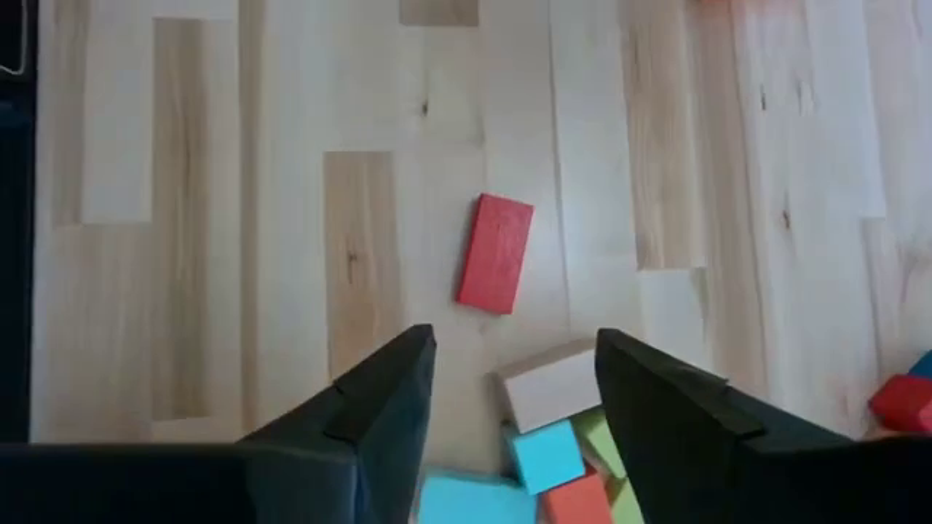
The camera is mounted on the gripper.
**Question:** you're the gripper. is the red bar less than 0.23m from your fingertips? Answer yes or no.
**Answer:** Yes

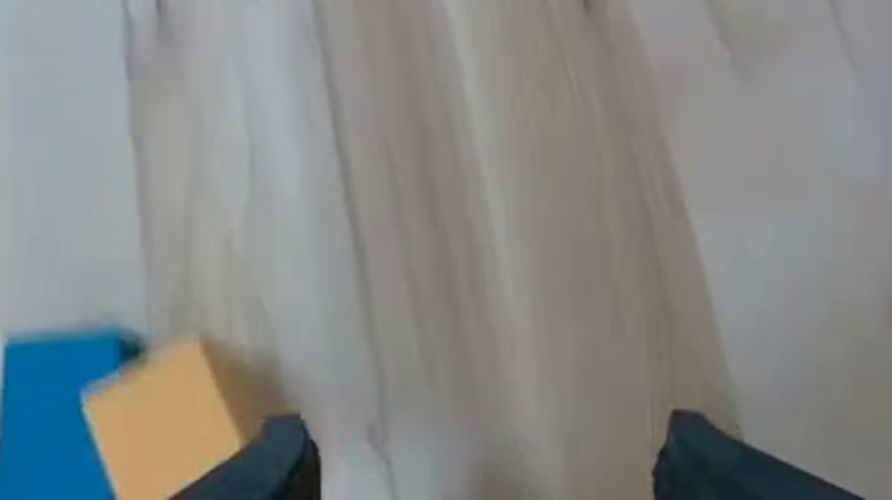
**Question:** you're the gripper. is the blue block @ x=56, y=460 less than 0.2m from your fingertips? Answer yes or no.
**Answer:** Yes

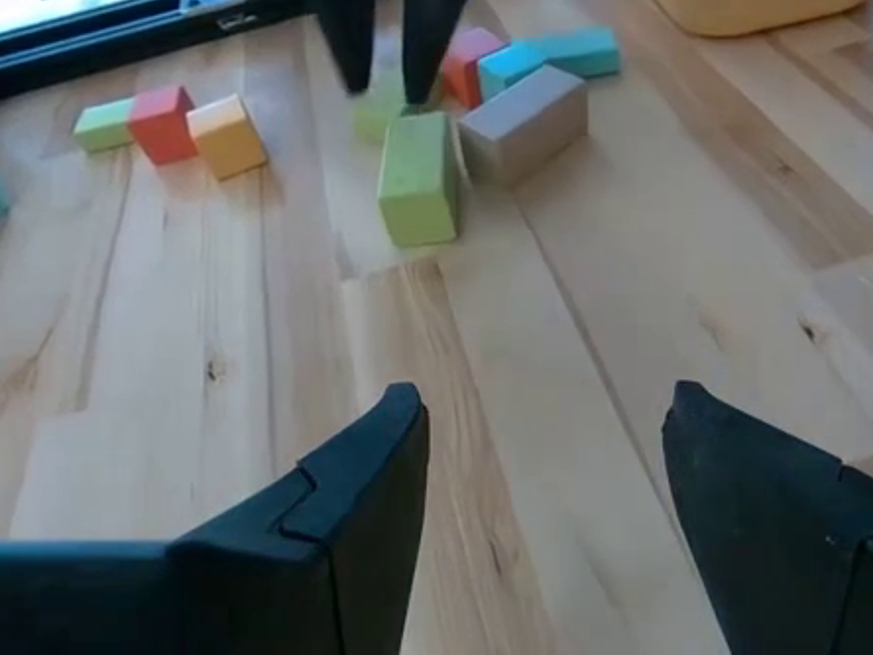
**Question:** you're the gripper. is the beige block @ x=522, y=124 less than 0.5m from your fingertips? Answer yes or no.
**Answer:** Yes

